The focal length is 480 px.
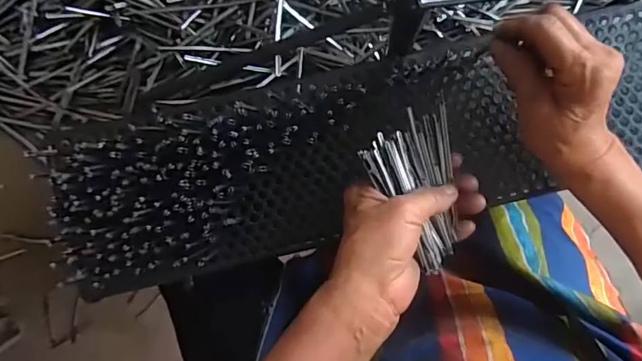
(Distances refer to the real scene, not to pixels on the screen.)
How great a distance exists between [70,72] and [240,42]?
0.164m

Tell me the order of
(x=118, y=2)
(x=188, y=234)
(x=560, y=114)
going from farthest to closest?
(x=118, y=2) > (x=188, y=234) > (x=560, y=114)

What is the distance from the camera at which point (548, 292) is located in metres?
0.433

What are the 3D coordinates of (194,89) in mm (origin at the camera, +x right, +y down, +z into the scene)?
(-117, -88, 476)

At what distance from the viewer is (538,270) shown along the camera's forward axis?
0.449 meters

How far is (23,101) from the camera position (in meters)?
0.517

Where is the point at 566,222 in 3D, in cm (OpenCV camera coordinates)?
(27.1, 4.7, 50.2)

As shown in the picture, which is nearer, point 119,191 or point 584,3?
point 119,191

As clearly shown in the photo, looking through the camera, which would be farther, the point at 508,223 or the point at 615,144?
the point at 508,223

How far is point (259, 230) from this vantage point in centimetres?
42.4

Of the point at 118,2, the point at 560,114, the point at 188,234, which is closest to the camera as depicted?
the point at 560,114

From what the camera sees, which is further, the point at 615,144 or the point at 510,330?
the point at 510,330

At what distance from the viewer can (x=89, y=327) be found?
42.80 inches

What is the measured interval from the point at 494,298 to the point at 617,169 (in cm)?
18.7

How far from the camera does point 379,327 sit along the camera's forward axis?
12.80 inches

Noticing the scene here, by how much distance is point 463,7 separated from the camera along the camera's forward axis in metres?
0.441

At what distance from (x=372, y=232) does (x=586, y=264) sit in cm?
29.8

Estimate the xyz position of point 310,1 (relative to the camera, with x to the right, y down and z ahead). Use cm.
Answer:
(-0.8, -16.6, 44.0)

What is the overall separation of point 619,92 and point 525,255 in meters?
0.175

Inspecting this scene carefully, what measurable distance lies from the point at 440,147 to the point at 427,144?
0.010 metres

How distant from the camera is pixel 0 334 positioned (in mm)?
1013

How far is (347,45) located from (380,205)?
182mm

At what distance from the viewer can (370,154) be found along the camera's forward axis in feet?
1.114
